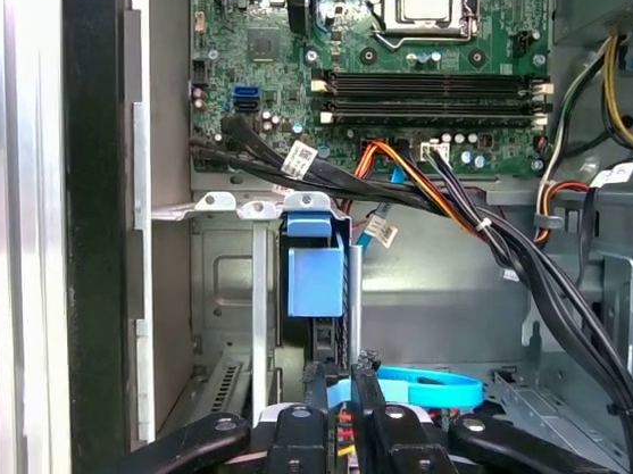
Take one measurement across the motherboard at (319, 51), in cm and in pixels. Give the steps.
True span ≈ 24.7 cm
Edge pixels: (191, 51), (547, 51)
Apparent span = 547 − 191 = 356 px
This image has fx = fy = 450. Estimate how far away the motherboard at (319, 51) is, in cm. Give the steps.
Depth = focal length × true span / apparent span = 450 × 24.7 / 356 = 31.2 cm
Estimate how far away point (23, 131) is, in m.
0.320
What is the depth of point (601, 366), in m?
0.207
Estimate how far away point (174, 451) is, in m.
0.093
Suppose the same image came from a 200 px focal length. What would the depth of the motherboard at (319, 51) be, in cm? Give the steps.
Depth = focal length × true span / apparent span = 200 × 24.7 / 356 = 13.9 cm
